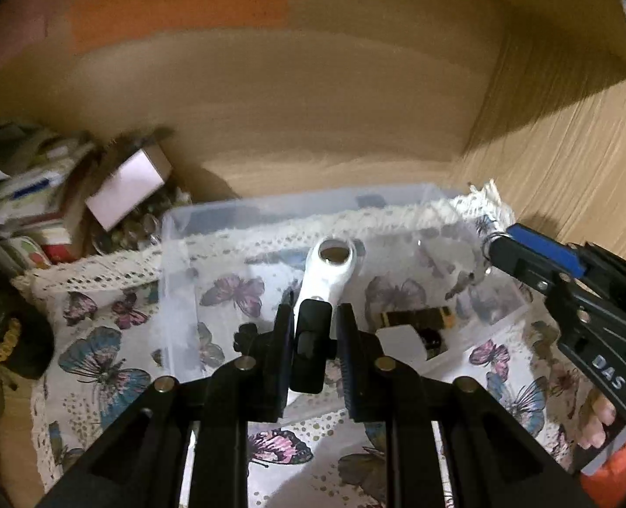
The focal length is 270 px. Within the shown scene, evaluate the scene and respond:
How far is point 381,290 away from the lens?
251 mm

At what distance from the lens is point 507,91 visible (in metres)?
0.26

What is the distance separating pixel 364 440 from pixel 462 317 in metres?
0.16

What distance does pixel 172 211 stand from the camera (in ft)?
0.60

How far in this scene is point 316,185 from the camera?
34.2 cm

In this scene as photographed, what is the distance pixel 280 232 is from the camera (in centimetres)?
26.2

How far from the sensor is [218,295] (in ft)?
0.73

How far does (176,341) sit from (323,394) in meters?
0.11

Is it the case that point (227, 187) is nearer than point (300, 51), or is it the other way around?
point (300, 51)

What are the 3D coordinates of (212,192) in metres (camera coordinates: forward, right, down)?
(0.291, -0.117, -0.071)

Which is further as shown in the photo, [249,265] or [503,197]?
[503,197]

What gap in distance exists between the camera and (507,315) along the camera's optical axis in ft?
0.81

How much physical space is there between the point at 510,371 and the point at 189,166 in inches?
15.79

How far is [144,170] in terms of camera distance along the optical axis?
0.573ft

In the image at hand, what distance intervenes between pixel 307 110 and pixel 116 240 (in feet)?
0.75

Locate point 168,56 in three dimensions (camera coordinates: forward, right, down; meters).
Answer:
(0.163, -0.128, -0.172)

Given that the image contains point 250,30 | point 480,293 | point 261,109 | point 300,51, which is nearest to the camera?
point 250,30

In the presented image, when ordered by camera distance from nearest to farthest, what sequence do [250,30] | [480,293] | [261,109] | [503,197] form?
[250,30] → [261,109] → [480,293] → [503,197]

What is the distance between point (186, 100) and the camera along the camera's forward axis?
204 mm

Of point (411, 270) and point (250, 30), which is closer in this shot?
point (250, 30)

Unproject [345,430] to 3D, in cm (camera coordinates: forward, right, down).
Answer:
(16.3, 2.3, 12.8)

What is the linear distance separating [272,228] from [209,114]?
131 mm

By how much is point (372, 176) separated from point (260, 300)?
240 mm
